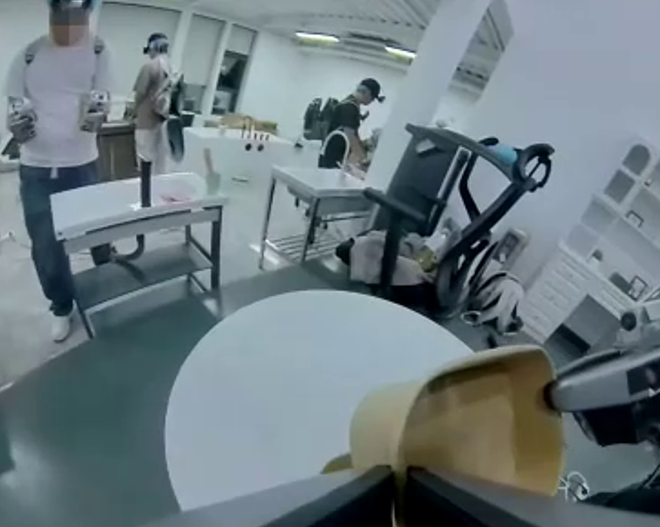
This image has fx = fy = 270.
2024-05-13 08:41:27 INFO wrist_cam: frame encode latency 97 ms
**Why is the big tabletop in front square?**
It isn't square; it's round.

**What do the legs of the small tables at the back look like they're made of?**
Metal

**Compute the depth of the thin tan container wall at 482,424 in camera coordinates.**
0.14 m

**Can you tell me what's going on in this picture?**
A gripper holds a tan container by a round white table, in a bright room with three people, work tables, exercise equipment and white shelves.

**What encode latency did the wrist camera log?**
97 ms

